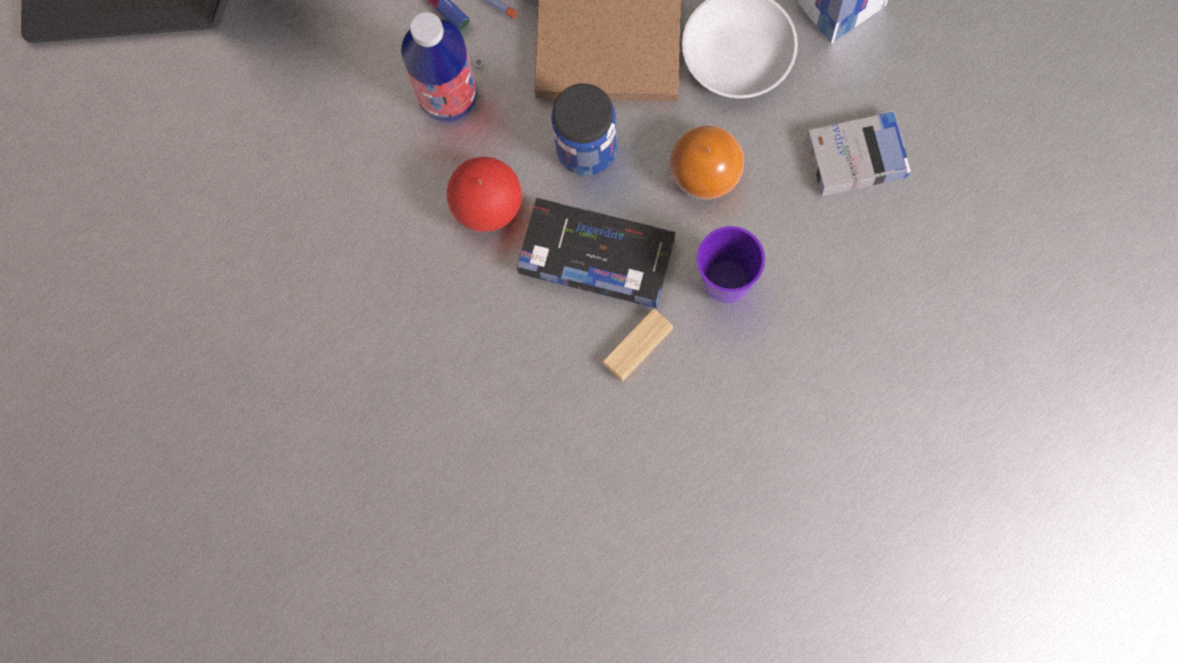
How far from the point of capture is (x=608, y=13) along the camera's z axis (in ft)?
5.923

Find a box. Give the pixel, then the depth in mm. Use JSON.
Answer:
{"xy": [857, 153], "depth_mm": 1758}

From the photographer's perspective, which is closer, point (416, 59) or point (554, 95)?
point (416, 59)

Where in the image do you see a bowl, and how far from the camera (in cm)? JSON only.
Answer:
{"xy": [740, 46], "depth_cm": 181.2}

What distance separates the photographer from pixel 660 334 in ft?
5.685

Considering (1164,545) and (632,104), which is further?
(632,104)

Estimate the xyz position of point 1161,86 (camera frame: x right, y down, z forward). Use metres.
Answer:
(0.601, -0.257, 1.791)

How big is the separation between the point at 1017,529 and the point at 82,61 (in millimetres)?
1095

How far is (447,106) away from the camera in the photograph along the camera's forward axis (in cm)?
176.4

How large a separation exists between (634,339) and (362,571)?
35.9 cm

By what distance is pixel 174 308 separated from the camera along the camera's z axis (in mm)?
1774

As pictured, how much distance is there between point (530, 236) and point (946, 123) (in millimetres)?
453

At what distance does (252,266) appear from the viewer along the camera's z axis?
1.781 metres

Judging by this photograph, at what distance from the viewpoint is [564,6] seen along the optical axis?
180.9 centimetres

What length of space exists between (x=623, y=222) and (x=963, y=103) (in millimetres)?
383

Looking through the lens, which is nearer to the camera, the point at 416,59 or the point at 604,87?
the point at 416,59

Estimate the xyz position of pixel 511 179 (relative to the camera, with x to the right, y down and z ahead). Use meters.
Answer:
(-0.079, -0.154, 1.731)

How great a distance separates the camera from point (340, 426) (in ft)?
5.712

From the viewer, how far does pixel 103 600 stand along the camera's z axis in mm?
1710
